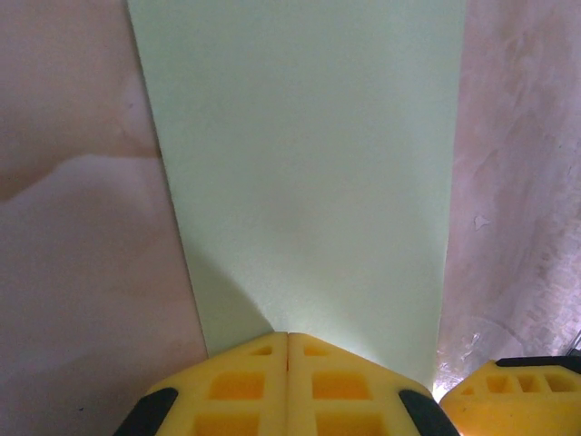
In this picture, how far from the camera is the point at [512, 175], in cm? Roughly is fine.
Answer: 16 centimetres
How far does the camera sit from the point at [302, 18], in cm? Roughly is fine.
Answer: 7 centimetres
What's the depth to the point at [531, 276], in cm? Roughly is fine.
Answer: 22 centimetres
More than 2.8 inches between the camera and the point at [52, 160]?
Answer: no
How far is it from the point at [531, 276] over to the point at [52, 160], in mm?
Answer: 260 millimetres
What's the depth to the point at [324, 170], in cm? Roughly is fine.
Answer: 9 centimetres
